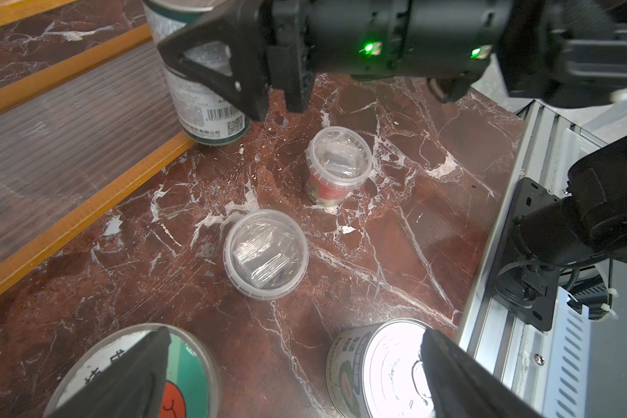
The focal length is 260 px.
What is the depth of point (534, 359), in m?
0.269
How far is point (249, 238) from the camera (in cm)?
21.5
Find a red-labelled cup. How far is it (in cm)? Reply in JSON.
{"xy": [338, 151], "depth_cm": 27.4}
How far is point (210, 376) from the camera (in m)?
0.150
